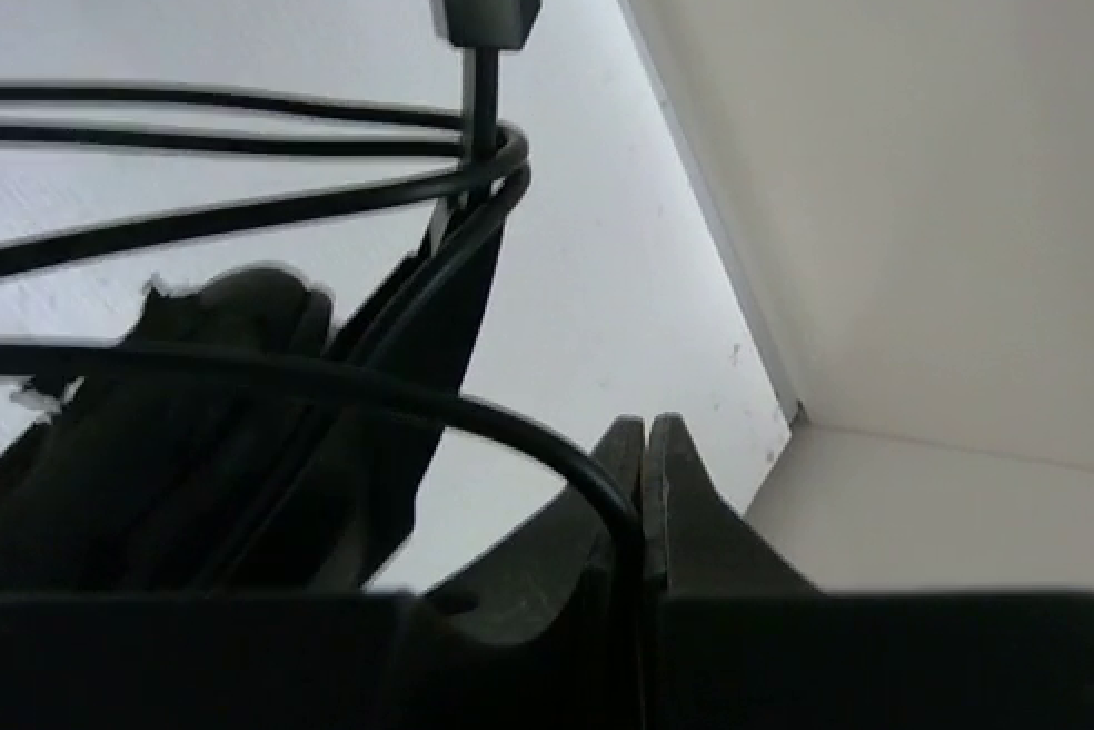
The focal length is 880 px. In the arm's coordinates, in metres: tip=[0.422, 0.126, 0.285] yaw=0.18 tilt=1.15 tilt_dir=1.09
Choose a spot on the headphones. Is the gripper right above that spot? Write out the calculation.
Headphones: pixel (247, 446)
Spot straight below the gripper: (67, 352)
Error right in the image ≈ -0.061 m (measured in the arm's xy plane; from this camera angle, the point appears right of the landing spot)
Error up in the image ≈ 0.007 m (measured in the arm's xy plane; from this camera angle, the point appears below the landing spot)
Image right, in the arm's axes = (cos(yaw), sin(yaw)) = (cos(0.18), sin(0.18)) = (0.984, 0.179)
Image up, in the arm's axes = (-sin(yaw), cos(yaw)) = (-0.179, 0.984)
Move = error right * image right + error up * image up = -0.061 * (0.984, 0.179) + 0.007 * (-0.179, 0.984) = (-0.061, -0.004) m
New position = tip + move = (0.422, 0.126) + (-0.061, -0.004) = (0.361, 0.122) m
Distance to move = sqrt((-0.061)^2 + (-0.004)^2) = 0.061 m
Lined up (within 0.02 m)? 0.061 >= 0.02, so no
